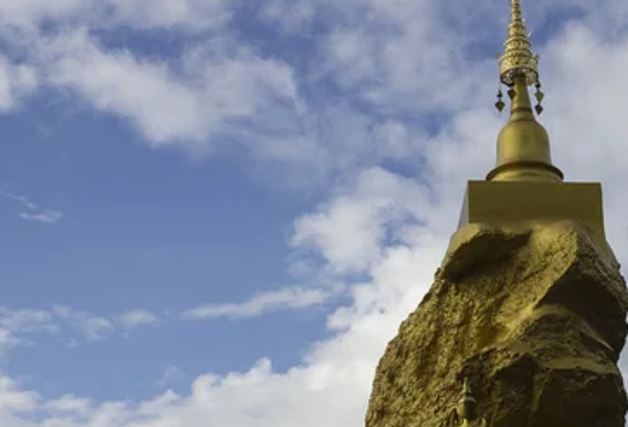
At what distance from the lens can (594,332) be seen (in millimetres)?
22449

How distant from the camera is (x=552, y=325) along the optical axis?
72.5 feet

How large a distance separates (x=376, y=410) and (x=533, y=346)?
184 inches

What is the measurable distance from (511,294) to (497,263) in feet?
2.17

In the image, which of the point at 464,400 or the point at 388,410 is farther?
the point at 388,410

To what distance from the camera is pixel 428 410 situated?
23.4 metres

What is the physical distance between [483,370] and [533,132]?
6154 millimetres

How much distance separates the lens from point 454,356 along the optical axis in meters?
23.5

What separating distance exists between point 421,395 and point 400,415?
0.61 meters

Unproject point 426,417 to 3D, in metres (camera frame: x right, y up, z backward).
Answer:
(2.10, -3.80, -23.29)

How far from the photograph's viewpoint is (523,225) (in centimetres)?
2348

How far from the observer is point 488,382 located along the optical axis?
21698 mm

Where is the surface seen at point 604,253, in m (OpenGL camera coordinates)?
(5.39, -0.74, -23.19)

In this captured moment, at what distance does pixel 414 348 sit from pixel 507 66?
6.88m

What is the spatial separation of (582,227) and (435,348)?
363 centimetres

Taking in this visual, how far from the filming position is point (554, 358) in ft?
70.8

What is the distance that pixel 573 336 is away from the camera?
22070 mm

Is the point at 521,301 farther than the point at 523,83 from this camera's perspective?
No

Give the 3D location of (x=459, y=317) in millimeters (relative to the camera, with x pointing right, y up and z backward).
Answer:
(2738, -1952, -23584)

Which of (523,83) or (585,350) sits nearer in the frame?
(585,350)

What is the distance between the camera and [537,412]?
70.4ft
